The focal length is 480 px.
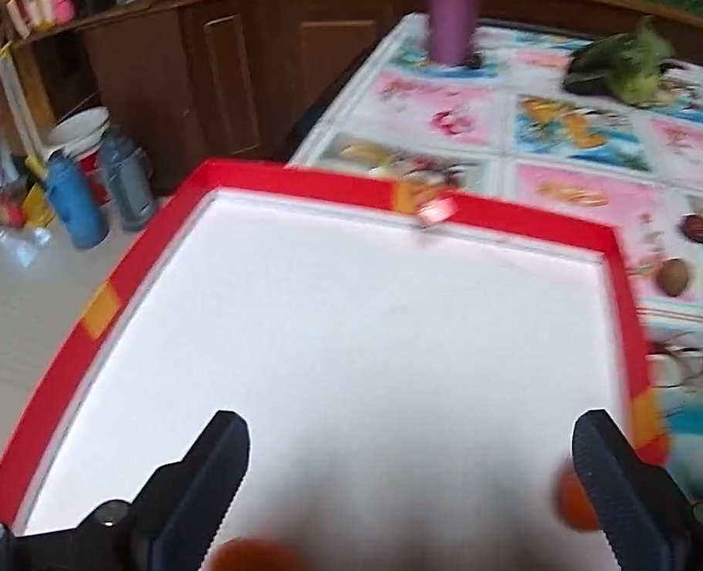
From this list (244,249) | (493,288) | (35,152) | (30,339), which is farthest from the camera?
(35,152)

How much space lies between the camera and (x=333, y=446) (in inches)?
7.33

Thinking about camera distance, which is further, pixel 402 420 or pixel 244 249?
pixel 244 249

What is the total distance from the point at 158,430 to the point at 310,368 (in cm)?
7.6

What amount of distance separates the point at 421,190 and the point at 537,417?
140 millimetres

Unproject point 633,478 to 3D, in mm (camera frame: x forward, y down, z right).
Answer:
(75, 38, 54)

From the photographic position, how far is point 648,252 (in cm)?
27.0

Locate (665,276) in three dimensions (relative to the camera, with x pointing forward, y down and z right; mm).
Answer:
(238, -6, 187)

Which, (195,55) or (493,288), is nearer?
(493,288)

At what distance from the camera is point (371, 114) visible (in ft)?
1.315

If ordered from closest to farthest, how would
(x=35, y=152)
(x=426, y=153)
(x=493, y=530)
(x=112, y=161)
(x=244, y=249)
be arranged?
(x=493, y=530), (x=244, y=249), (x=426, y=153), (x=112, y=161), (x=35, y=152)

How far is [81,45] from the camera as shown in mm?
1612

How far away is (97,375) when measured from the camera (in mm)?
212

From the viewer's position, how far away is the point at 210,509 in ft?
0.290

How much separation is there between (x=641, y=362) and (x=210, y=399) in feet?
0.647

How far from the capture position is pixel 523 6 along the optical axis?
107.9 cm

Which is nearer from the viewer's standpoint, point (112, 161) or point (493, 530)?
point (493, 530)

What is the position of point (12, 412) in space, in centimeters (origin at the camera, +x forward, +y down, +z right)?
(106.2, 34.8, -98.1)

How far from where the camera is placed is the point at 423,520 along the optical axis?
0.534ft

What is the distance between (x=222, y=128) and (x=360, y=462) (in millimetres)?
1509

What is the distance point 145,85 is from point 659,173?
1.509 meters

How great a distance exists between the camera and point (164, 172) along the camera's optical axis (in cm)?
161.3

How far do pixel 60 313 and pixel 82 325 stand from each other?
1374mm
